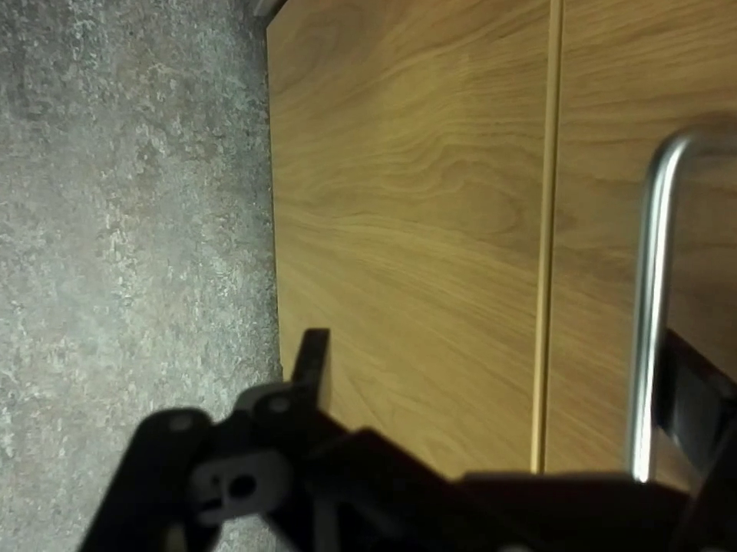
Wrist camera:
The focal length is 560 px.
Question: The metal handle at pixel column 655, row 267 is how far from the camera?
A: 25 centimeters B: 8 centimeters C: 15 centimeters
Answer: C

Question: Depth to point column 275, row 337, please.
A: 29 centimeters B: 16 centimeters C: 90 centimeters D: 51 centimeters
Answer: C

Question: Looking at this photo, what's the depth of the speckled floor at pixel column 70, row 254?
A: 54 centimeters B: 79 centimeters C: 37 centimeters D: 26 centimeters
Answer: B

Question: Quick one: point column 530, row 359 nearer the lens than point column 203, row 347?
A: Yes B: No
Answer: A

